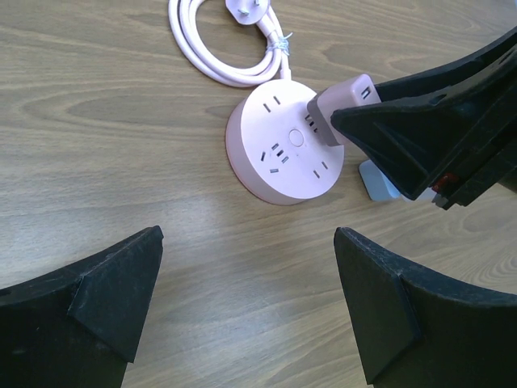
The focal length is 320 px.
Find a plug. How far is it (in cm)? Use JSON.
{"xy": [248, 12], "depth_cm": 26.2}
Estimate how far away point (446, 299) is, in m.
0.06
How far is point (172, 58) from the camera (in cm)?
24.5
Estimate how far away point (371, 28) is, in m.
0.38
